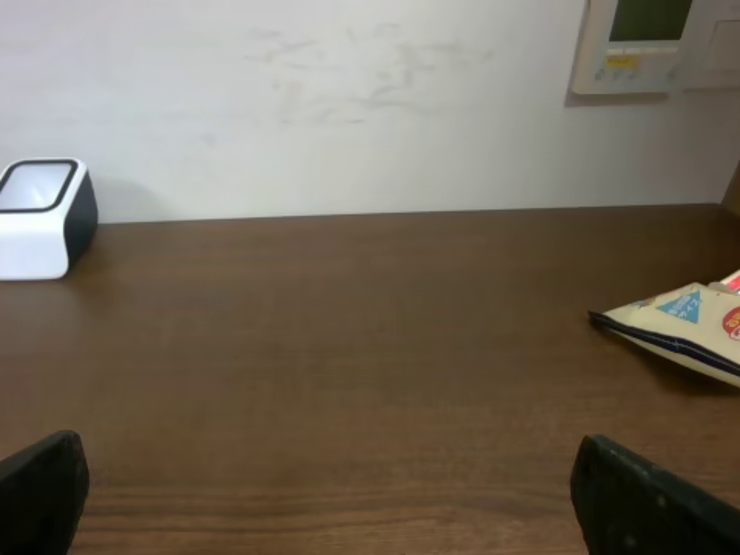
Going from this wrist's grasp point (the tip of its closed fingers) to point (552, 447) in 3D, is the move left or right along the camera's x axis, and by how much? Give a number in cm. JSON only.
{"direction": "right", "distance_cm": 12.1}

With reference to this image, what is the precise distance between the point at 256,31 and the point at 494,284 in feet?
1.19

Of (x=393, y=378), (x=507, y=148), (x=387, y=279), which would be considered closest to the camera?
(x=393, y=378)

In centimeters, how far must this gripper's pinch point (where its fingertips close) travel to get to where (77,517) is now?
4.8

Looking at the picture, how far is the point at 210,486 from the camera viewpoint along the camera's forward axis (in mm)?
281

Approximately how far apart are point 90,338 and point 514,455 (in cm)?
33.4

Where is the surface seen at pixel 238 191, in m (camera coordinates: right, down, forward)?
(-0.163, -0.105, 0.603)

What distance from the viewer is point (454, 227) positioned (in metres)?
0.61

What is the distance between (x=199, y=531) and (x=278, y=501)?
44mm

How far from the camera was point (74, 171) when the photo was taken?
0.50m

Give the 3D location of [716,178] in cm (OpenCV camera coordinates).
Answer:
(44.6, -12.9, 68.4)

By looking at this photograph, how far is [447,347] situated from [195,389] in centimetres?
19.6

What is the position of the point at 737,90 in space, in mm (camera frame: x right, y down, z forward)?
(436, -224, 630)

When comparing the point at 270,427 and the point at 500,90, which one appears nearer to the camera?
the point at 270,427

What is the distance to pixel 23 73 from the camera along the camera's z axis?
19.87 inches

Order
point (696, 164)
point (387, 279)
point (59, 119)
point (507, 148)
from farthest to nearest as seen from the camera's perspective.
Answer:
1. point (696, 164)
2. point (507, 148)
3. point (59, 119)
4. point (387, 279)

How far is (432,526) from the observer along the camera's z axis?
269 millimetres

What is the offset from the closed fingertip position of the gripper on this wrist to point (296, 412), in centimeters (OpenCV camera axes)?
(-4.2, 5.7, 24.1)

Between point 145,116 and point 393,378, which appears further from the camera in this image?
point 145,116

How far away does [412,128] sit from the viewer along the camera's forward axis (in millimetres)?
596

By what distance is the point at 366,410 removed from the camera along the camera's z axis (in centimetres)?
34.1

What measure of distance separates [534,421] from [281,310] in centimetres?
22.3

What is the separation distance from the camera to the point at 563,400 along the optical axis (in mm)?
360

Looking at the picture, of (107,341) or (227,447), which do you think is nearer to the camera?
(227,447)

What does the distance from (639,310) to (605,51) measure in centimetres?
32.9

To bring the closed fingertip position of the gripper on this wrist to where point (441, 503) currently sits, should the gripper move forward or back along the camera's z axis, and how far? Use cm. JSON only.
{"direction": "forward", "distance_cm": 18.7}

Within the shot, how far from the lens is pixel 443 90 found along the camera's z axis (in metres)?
0.58
